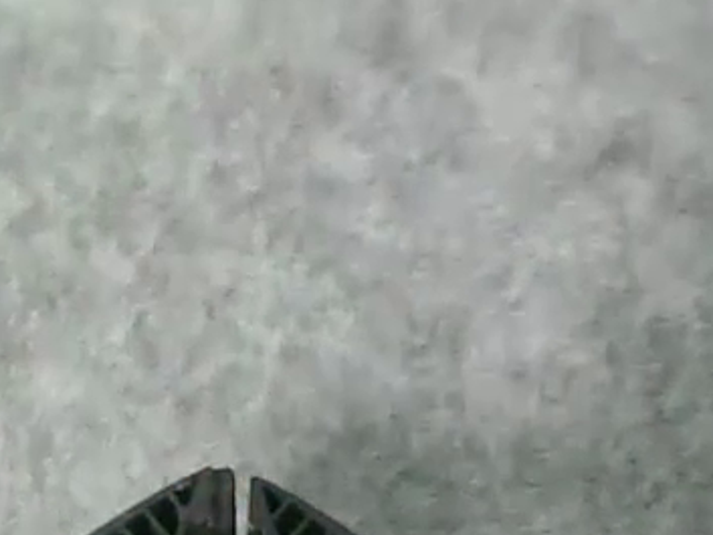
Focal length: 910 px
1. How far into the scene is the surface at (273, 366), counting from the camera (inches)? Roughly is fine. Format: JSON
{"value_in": 6}
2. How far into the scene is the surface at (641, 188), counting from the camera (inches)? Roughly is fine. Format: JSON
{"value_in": 6}
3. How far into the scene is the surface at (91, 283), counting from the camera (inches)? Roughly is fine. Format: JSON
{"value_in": 6}
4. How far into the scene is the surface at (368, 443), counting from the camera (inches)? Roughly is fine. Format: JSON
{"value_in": 6}
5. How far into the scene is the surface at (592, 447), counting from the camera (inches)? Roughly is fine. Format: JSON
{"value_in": 6}
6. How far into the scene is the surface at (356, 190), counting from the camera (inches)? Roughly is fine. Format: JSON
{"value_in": 6}
